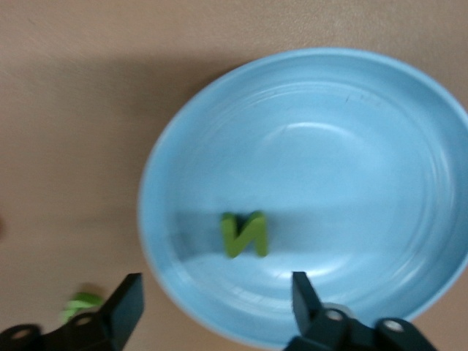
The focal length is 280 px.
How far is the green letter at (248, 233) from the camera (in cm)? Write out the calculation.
True size ≈ 2.8 cm
Endpoints: (223, 235), (266, 233)
Size in the image = √((266 − 223)² + (235 − 233)²) = 43 px
Depth = focal length × true size ÷ size in the image = 280 × 2.8 ÷ 43 = 18.2 cm
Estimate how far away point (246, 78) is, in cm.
14.2
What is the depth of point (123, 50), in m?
0.157
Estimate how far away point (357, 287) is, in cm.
20.1
